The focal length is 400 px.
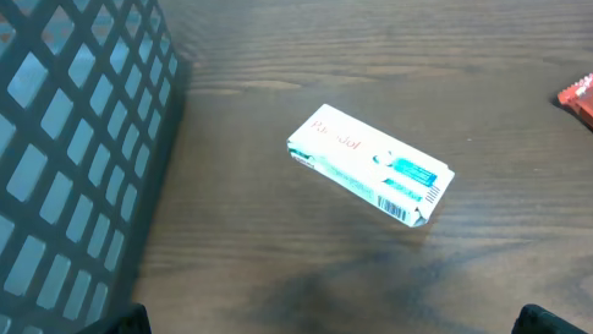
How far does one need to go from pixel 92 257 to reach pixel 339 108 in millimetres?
237

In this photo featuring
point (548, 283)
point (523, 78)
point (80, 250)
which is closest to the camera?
point (80, 250)

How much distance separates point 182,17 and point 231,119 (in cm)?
18.8

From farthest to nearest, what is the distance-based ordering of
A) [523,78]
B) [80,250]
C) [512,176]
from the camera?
1. [523,78]
2. [512,176]
3. [80,250]

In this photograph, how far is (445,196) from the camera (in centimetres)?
30.9

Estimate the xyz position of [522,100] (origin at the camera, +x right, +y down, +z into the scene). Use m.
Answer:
(0.208, -0.061, 0.350)

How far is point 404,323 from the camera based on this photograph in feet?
0.855

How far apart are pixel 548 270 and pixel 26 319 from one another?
31.1cm

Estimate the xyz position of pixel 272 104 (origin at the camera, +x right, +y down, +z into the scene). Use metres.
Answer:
(-0.023, -0.060, 0.394)

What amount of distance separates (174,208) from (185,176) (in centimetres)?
3.2

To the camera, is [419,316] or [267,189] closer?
[419,316]

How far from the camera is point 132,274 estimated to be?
296mm

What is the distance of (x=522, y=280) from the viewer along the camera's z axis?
0.860 feet

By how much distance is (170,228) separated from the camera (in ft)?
1.094

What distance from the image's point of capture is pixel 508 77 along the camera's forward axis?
14.47 inches

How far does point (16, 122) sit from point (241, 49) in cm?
29.0

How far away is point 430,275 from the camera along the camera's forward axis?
276mm

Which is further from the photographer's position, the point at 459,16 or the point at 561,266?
the point at 459,16

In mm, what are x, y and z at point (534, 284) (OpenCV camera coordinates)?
(167, 82, 259)

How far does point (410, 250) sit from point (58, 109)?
238 millimetres

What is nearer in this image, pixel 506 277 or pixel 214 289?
pixel 506 277

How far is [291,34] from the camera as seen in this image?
17.75 inches

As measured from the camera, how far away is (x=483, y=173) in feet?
1.036
